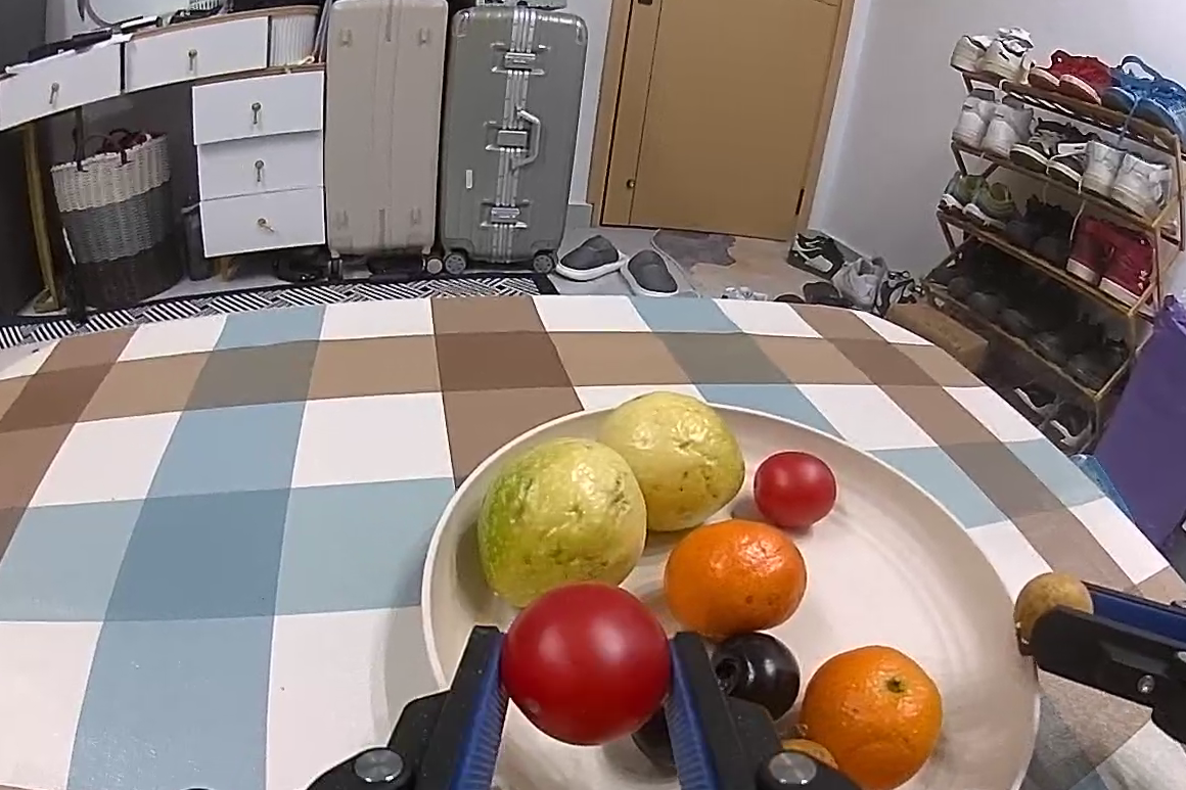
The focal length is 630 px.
Operator: Tell me how wide the red tomato @ 583,657 is. I need it in centimeters. Answer in JSON.
Robot: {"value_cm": 2.9}
Operator: What's nearer the camera in this picture, the red tomato @ 583,657 or the round plate @ 896,574? Answer in JSON.
Robot: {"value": "red tomato"}
